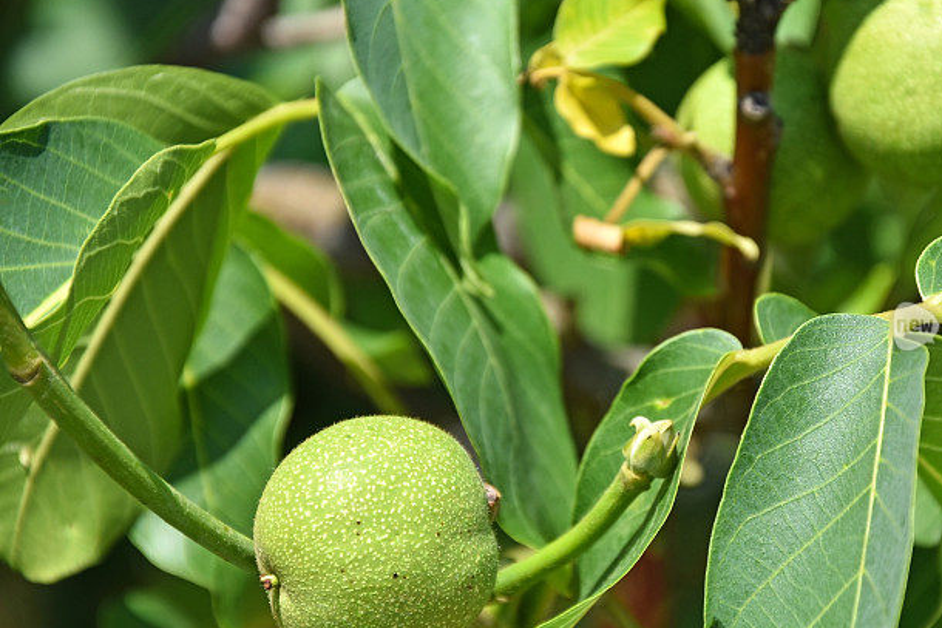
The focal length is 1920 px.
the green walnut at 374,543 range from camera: 12.2 in.
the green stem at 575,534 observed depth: 12.8 in.
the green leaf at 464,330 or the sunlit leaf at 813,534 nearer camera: The sunlit leaf.
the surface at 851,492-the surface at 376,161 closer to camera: The surface at 851,492.
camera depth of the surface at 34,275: 13.4 in.
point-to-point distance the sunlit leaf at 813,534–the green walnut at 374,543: 2.8 in.
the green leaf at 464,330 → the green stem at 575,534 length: 2.2 in.
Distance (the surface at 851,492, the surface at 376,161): 4.8 in.
